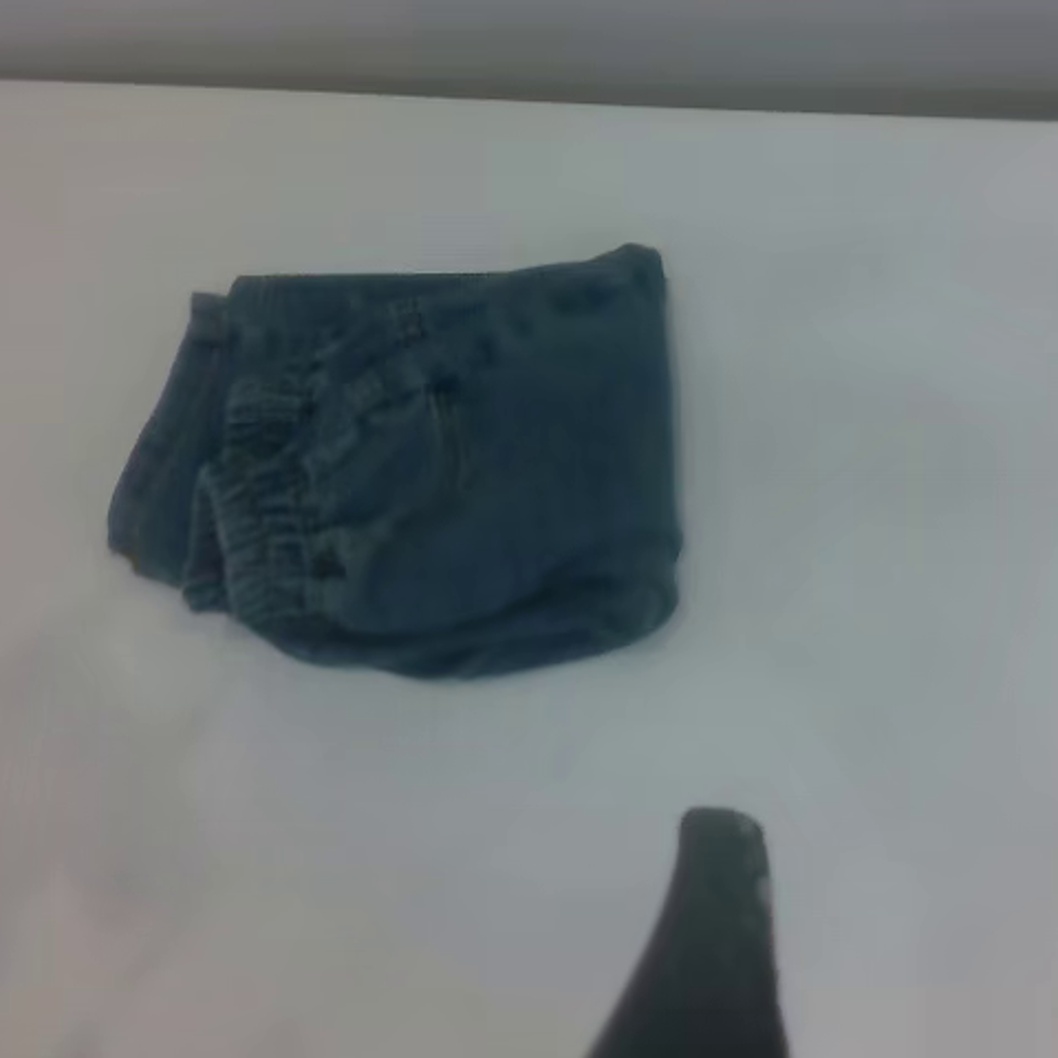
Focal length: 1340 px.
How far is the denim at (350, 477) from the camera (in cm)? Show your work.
Real size ≈ 28.5 cm
Opposite edges: (114, 497), (672, 451)
Size in the image = √((672 - 114)² + (497 - 451)²) = 560 px
Distance = focal length × real size / size in the image = 1340 × 28.5 / 560 = 68.2 cm
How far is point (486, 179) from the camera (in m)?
0.753
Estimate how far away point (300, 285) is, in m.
0.713
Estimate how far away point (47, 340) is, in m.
0.761
